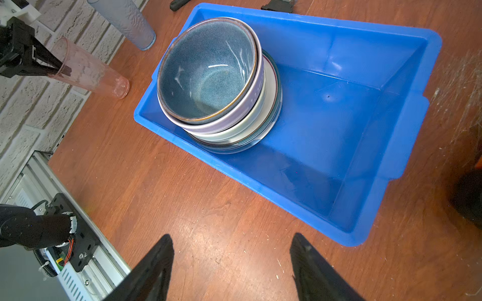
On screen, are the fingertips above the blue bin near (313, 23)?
no
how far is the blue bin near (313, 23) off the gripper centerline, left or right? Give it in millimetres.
right: 119
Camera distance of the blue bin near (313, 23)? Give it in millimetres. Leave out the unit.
237
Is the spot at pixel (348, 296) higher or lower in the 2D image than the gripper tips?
lower
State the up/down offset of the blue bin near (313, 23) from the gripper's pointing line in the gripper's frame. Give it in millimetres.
up: 126
